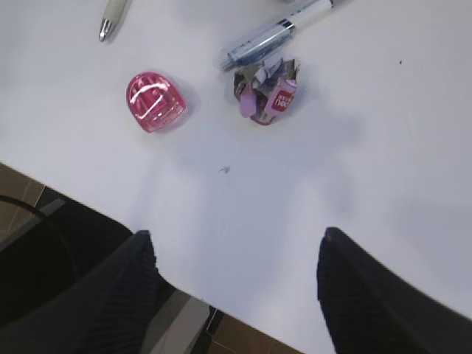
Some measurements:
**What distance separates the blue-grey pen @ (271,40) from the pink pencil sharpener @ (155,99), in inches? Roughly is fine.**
Approximately 4 in

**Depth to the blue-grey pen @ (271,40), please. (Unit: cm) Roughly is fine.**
Approximately 27 cm

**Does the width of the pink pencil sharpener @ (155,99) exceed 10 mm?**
Yes

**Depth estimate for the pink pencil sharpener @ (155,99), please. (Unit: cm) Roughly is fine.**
Approximately 27 cm

